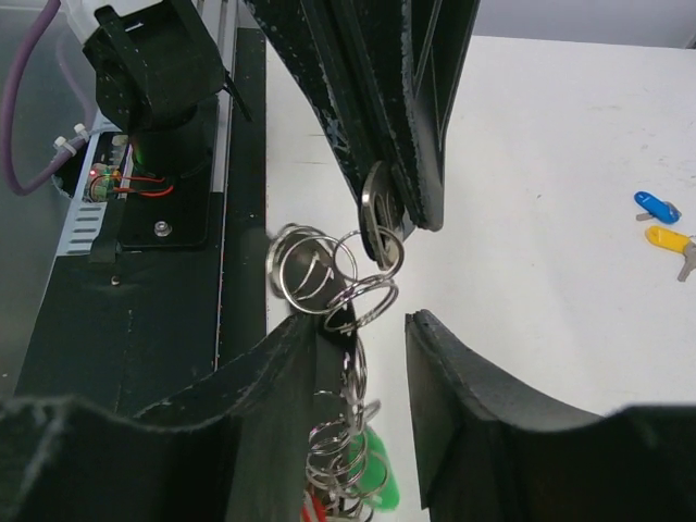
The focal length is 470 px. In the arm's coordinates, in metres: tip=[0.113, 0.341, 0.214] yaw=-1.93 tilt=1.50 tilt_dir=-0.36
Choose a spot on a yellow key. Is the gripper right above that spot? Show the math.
Yellow key: at (663, 238)
Going straight down, the gripper lands at: (361, 320)
Error right in the image ≈ 0.322 m
Error up in the image ≈ 0.221 m
Image right, in the arm's axes = (cos(yaw), sin(yaw)) = (cos(-1.93), sin(-1.93)) = (-0.352, -0.936)
Image up, in the arm's axes = (-sin(yaw), cos(yaw)) = (0.936, -0.352)
Move = error right · image right + error up · image up = 0.322 · (-0.352, -0.936) + 0.221 · (0.936, -0.352) = (0.094, -0.379) m
Goal = tip + move = (0.113, 0.341) + (0.094, -0.379) = (0.207, -0.038) m
Length of the move = √(0.094² + (-0.379)²) = 0.390 m
Lined up (within 0.02 m)? 0.390 ≥ 0.02, so no
